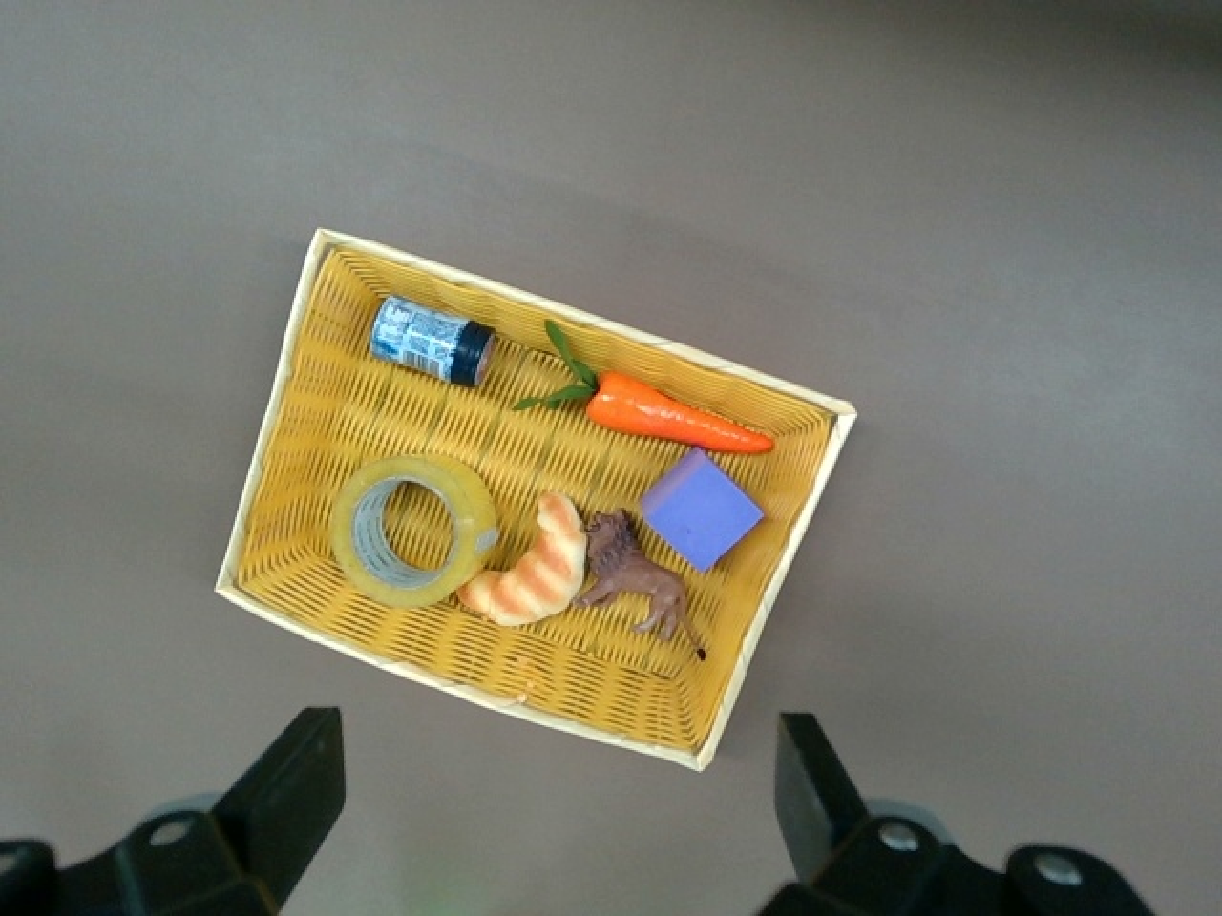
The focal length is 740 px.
Should a claim that the yellow basket seen at (575, 672) takes up less space than the tape be corrected?
=> Yes
Held at the same distance in front of a wrist camera, which would block more of the view, the tape or the yellow basket seen at (575, 672)?
=> The yellow basket
